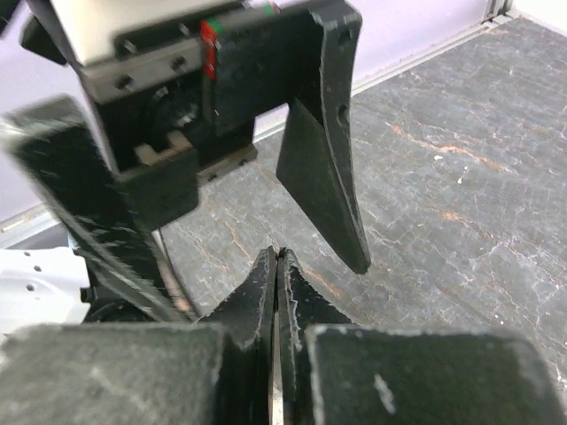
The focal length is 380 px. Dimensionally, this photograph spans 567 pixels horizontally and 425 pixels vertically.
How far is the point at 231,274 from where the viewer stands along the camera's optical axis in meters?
0.47

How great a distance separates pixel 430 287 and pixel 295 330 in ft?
1.26

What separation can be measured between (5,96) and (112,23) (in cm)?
48.2

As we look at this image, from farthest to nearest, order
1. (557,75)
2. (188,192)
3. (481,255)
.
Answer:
(557,75)
(481,255)
(188,192)

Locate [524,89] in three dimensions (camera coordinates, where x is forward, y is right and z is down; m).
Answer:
(0.558, 0.354, -0.180)

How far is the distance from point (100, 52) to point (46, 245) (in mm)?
535

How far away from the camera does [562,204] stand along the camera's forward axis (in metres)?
0.44

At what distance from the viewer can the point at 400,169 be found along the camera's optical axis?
516 mm

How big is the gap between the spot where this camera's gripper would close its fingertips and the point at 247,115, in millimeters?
62

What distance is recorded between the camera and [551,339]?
14.31 inches

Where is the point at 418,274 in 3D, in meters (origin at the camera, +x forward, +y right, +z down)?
(0.425, 0.150, 0.070)

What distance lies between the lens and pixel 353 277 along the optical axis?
0.44 meters

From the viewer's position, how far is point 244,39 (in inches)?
5.26

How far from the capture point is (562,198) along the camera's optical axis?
0.45 metres

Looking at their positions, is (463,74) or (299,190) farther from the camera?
(463,74)

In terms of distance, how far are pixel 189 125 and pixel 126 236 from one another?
5.6 centimetres

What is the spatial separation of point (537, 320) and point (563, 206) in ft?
0.49

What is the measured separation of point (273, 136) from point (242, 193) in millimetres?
116

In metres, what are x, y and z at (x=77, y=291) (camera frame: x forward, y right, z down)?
(0.304, -0.165, 0.064)

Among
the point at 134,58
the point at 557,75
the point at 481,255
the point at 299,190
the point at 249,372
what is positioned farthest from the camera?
the point at 557,75

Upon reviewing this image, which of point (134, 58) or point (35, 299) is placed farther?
point (35, 299)

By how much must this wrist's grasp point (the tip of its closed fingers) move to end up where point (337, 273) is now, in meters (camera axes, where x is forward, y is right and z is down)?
(0.296, 0.066, 0.053)

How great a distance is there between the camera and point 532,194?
17.98 inches

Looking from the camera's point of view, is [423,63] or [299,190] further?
[423,63]

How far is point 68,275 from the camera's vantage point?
12.03 inches

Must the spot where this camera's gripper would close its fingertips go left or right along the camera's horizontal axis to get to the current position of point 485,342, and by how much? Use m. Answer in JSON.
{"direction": "right", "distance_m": 0.020}

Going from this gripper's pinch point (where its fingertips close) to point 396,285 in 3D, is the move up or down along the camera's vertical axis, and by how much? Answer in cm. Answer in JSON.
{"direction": "down", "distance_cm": 6.4}
